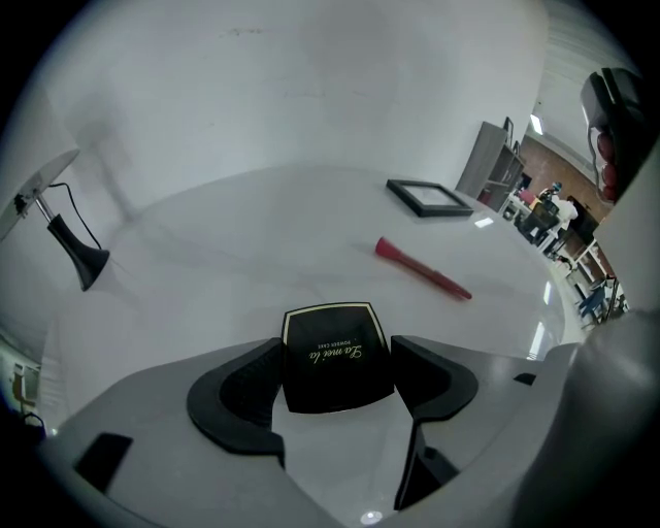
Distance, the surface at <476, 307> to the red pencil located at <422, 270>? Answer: Straight line: 76 millimetres.
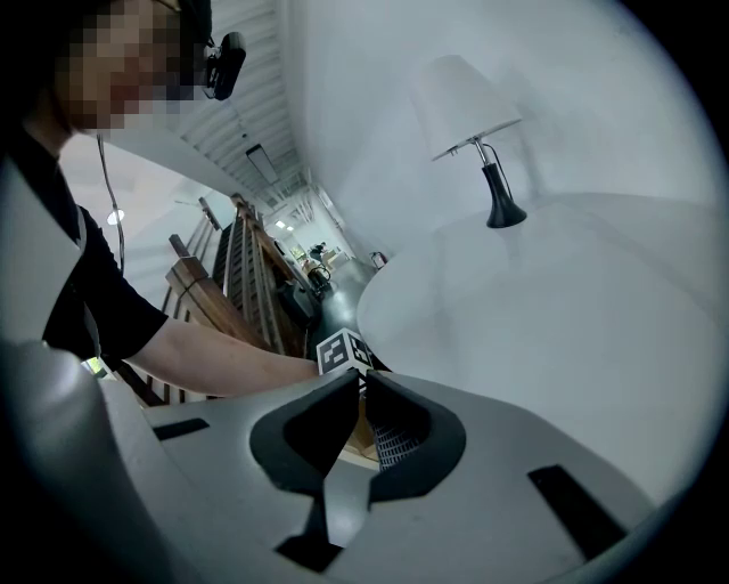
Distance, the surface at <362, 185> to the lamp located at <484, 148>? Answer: Straight line: 1232 millimetres.
